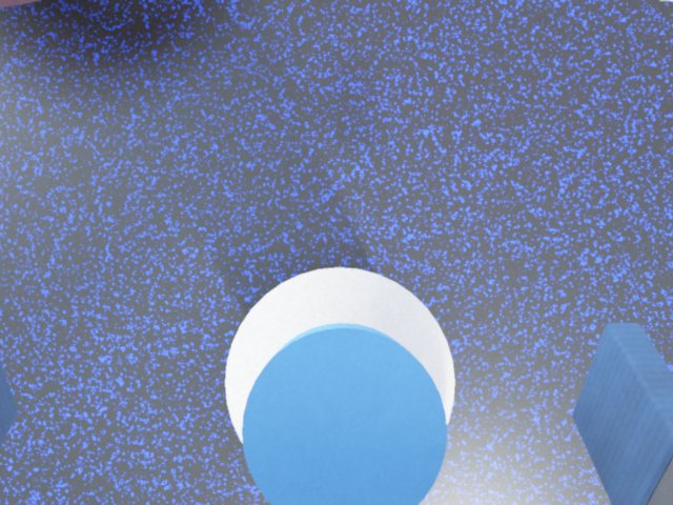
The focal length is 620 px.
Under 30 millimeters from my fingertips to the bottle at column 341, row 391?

Yes.

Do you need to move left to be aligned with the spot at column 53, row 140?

Yes.

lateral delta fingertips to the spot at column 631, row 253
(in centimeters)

From here, 12.7 centimeters right.

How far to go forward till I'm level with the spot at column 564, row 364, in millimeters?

96 millimeters along the approach axis.

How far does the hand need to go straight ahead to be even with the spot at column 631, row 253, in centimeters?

Around 12.1 centimeters forward.

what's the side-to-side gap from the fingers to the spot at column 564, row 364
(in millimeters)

About 99 millimeters right, I think.

